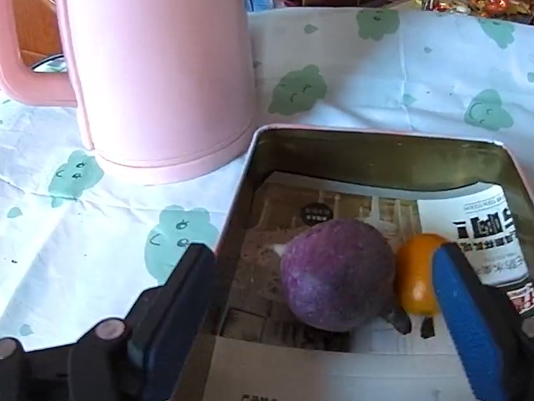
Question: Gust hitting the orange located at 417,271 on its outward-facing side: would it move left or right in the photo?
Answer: left

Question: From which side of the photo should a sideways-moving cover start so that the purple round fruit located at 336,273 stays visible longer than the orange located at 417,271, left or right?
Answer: right

